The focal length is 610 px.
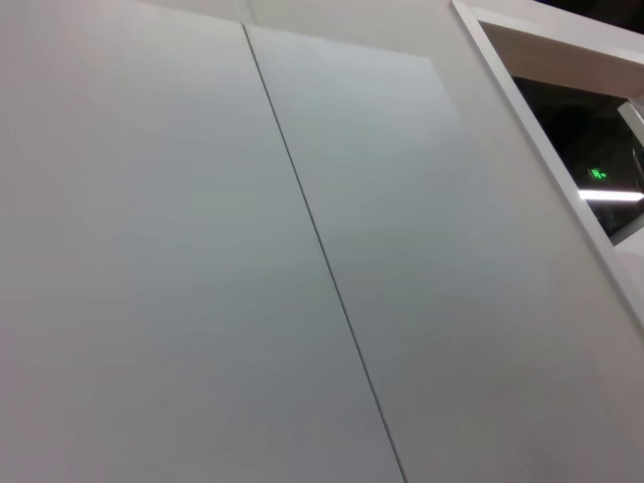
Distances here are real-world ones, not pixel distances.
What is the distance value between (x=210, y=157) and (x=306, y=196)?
140mm

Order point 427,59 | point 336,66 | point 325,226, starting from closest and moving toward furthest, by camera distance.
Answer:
point 325,226 < point 336,66 < point 427,59

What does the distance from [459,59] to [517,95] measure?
0.16m

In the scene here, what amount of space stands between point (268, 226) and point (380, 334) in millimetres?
199

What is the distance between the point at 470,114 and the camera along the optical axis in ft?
4.00

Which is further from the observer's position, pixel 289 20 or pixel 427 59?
pixel 427 59

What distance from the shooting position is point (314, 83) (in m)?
1.01

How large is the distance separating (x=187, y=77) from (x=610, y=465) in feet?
2.63

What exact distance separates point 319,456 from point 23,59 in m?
0.58

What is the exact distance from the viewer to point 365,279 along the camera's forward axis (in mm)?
813

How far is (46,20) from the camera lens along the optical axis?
793mm

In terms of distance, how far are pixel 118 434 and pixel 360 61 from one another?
0.80 meters

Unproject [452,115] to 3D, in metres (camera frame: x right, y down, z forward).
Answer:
(0.238, -0.247, 1.179)

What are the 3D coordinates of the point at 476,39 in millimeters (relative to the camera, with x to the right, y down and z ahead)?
(344, -475, 1433)

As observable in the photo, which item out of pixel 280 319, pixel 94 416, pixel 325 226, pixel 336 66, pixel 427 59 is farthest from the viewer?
pixel 427 59

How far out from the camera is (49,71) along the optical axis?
746 mm

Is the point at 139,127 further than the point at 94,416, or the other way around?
the point at 139,127

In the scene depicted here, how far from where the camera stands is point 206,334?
652 mm

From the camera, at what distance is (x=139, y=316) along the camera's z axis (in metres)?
0.62

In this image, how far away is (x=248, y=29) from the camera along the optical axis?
1002 mm

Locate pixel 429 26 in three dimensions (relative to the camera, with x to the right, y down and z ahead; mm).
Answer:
(221, -478, 1354)

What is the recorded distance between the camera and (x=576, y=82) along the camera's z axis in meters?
1.97

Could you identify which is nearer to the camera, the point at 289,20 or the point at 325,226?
the point at 325,226
